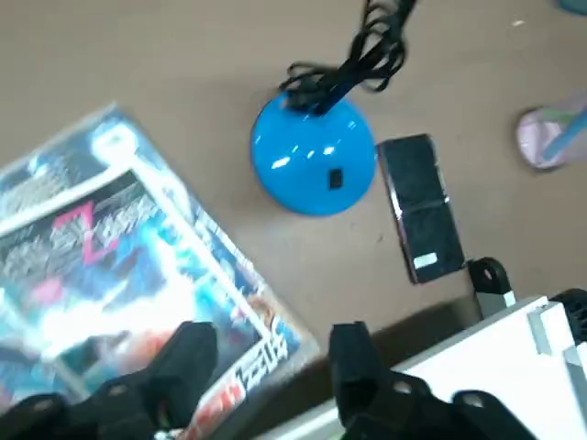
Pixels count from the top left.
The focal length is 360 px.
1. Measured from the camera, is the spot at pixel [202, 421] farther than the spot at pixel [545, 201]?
no
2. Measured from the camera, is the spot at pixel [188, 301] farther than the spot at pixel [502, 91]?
no
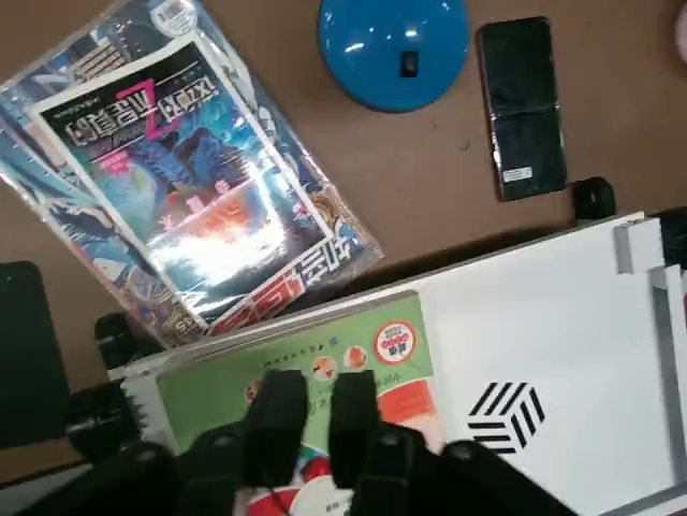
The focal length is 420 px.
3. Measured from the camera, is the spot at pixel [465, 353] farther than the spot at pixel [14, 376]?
no
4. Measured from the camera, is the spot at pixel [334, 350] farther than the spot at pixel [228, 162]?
no
